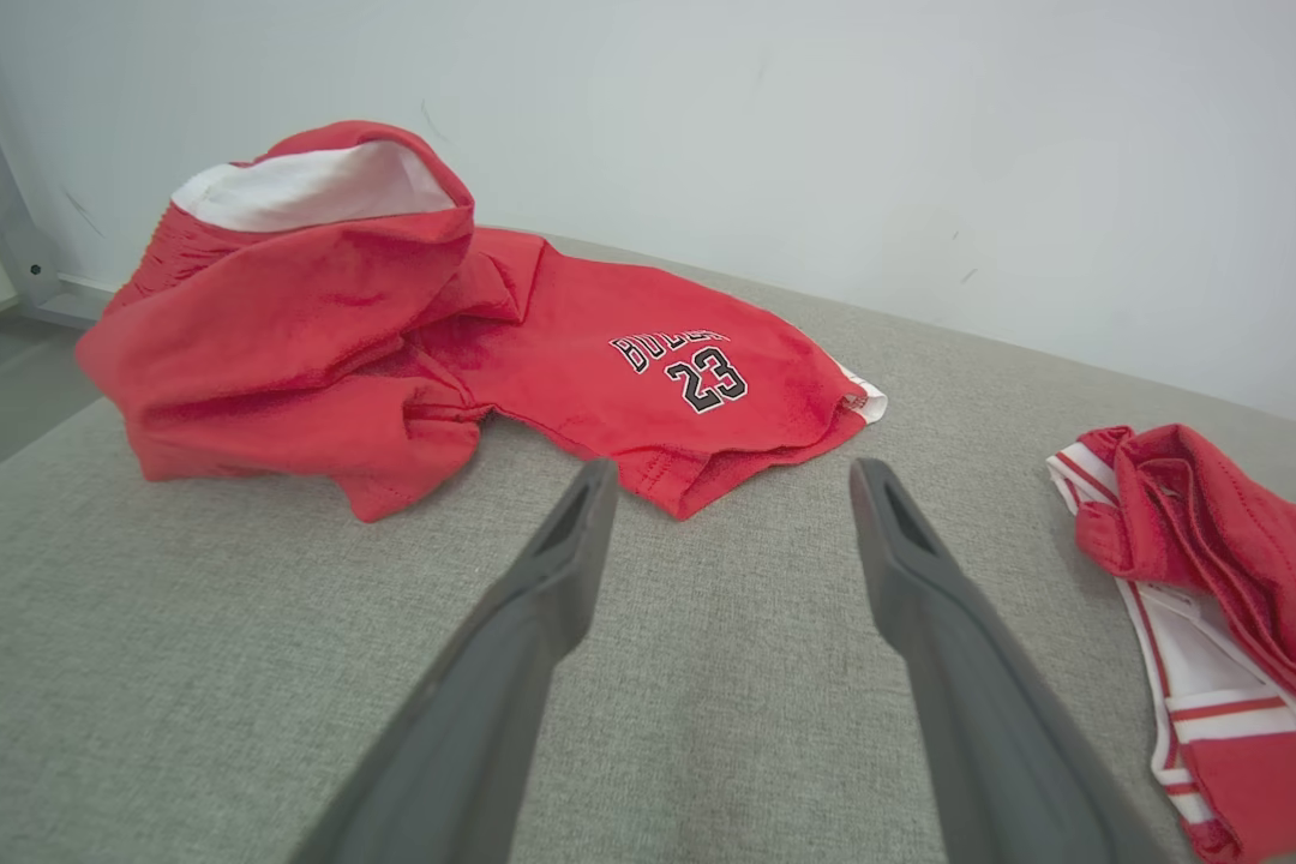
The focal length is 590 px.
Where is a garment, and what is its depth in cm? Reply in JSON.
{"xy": [330, 322], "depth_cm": 20.3}
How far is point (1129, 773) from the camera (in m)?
0.188
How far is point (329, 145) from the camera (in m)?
0.203
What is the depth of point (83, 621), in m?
0.168
